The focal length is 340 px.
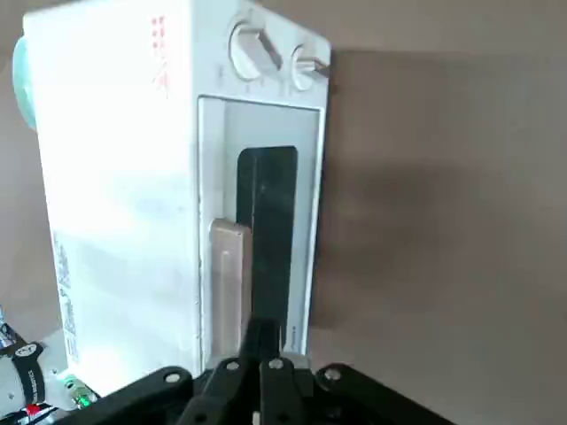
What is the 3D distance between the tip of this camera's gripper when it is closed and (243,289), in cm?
8.3

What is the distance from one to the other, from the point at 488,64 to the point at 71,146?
1.166 feet

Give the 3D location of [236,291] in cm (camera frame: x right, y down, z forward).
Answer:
(-3.4, 5.4, 23.9)

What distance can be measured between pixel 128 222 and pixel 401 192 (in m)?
0.25

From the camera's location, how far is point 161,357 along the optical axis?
276 mm

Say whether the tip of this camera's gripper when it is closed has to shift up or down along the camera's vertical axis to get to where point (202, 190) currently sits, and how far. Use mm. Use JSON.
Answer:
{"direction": "up", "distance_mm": 70}

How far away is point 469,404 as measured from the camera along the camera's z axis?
34.3cm

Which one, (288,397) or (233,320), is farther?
(233,320)

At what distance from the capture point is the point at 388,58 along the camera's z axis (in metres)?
0.33

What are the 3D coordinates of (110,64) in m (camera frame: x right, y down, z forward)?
(-0.121, -0.104, 0.236)

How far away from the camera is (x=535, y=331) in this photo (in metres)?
0.30

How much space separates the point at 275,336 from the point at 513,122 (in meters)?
0.27

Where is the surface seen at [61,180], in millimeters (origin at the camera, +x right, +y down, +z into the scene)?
(-199, -30, 304)

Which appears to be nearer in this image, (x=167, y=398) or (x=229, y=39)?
(x=167, y=398)

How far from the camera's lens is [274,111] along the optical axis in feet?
0.92

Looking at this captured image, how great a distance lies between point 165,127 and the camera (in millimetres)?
221

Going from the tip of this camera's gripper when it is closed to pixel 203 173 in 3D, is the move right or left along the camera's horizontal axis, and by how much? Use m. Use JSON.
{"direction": "left", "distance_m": 0.045}

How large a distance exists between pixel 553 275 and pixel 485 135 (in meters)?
0.13

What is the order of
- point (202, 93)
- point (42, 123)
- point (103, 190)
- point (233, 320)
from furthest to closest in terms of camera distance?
point (42, 123) > point (103, 190) > point (233, 320) > point (202, 93)

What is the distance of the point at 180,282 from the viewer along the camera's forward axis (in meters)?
0.24

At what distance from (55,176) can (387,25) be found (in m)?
0.34

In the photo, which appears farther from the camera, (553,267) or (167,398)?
(553,267)

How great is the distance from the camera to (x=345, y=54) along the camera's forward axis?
0.35 meters

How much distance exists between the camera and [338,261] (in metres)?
0.40

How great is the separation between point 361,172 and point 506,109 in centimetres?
13.7

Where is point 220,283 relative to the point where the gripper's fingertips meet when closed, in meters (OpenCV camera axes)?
(-0.037, -0.005, 0.089)

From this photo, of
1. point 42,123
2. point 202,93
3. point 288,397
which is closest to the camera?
point 288,397
